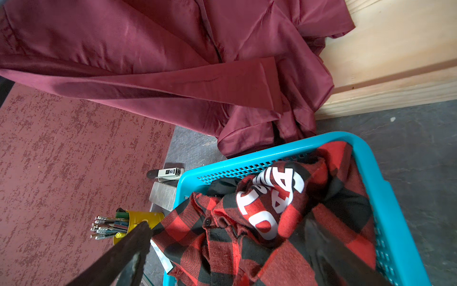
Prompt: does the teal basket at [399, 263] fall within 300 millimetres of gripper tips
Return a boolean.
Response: true

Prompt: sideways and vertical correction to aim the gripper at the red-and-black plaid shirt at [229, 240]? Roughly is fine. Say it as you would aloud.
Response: right: four millimetres / down: one hundred fifty-nine millimetres

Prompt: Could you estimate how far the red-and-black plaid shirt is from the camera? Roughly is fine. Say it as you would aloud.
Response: two hundred fifty-four millimetres

